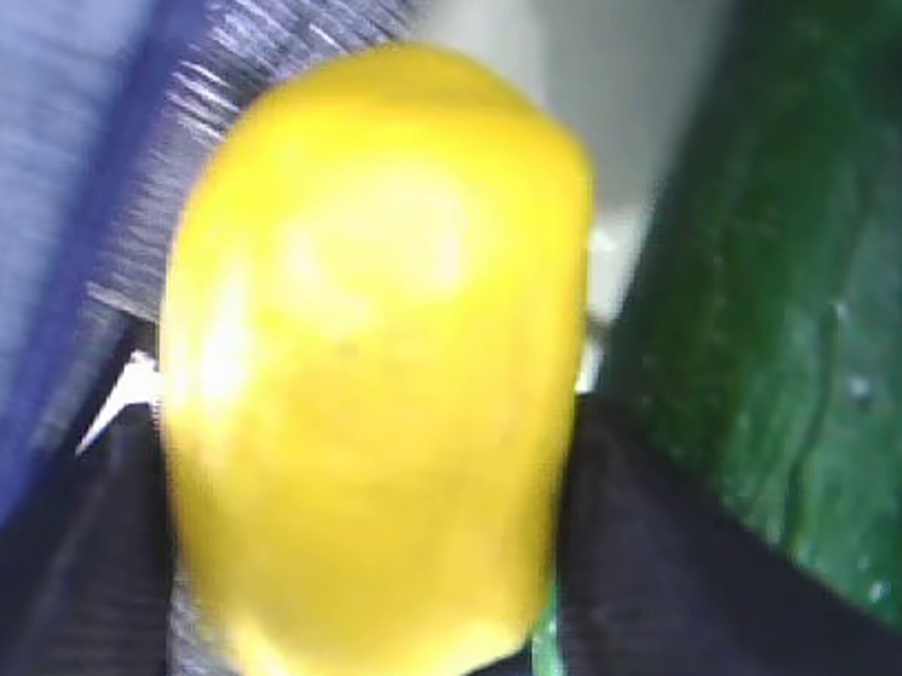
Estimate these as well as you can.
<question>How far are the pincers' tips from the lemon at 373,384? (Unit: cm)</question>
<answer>~2.1 centimetres.</answer>
